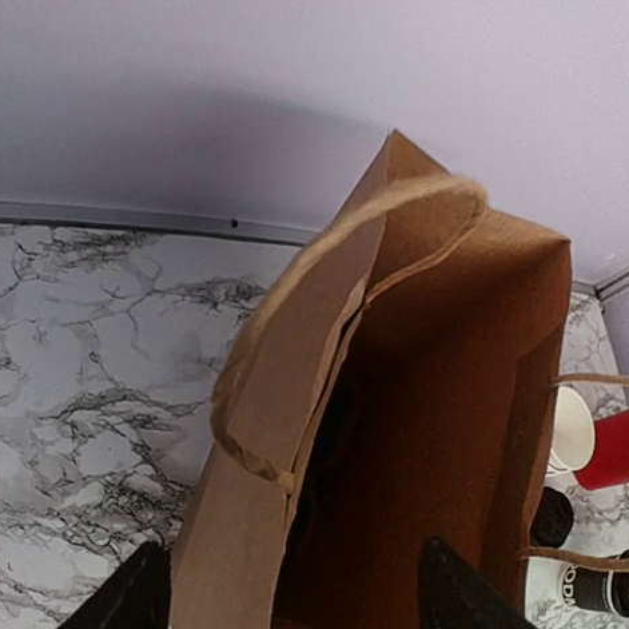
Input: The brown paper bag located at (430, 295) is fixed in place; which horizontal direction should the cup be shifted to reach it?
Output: left
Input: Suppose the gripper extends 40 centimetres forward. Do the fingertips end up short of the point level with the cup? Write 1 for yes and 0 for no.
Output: 0
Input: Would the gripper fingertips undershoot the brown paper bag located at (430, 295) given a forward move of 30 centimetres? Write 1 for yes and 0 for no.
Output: 0
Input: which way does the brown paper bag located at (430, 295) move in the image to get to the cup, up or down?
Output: down
